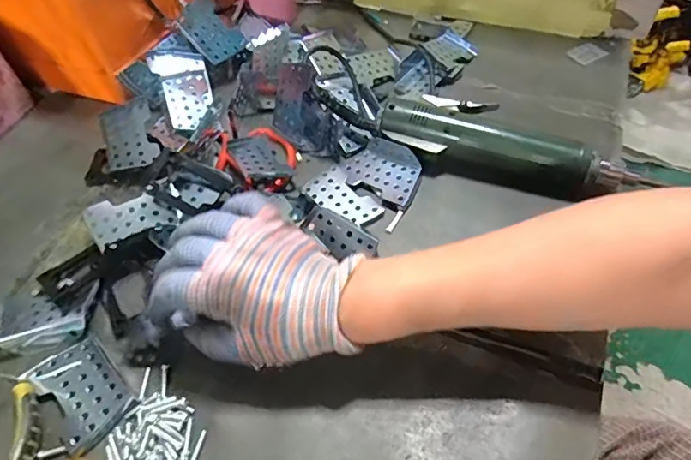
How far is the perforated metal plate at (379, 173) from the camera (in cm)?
44.0
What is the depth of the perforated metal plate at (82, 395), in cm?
33.1
